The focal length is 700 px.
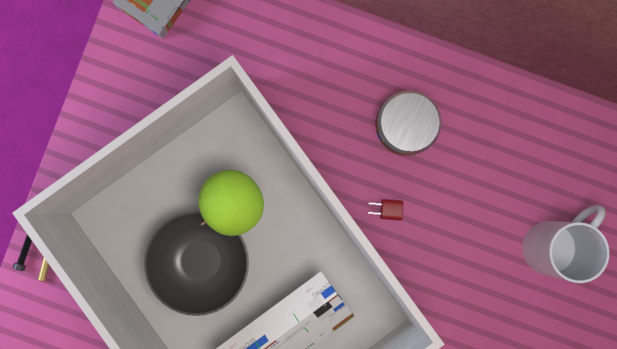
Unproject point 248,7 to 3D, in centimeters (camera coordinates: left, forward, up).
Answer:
(8.2, 96.1, 22.9)

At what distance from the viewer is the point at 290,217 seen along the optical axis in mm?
946

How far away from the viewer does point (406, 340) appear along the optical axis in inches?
33.75

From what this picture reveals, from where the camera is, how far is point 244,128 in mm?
950

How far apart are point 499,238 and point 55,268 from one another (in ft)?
1.872

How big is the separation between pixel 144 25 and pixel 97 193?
23.4 cm

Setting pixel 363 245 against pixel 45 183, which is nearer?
pixel 363 245

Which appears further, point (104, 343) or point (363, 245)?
point (104, 343)

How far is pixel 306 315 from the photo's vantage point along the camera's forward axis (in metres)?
0.851

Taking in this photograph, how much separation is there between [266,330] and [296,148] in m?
0.235

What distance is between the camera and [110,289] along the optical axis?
0.874 metres

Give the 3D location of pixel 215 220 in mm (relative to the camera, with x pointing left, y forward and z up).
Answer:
(111, 834, -55)

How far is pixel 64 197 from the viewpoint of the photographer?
0.829m

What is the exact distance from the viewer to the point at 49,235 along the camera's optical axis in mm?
804

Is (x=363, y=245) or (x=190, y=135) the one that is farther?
(x=190, y=135)

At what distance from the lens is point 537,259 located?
0.902 meters

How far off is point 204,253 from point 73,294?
0.681 feet

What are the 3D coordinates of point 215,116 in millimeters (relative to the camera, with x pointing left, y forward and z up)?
(126, 950, 79)

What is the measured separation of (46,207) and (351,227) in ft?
1.158

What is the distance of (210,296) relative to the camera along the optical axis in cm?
92.2

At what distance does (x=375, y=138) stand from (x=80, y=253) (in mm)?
412
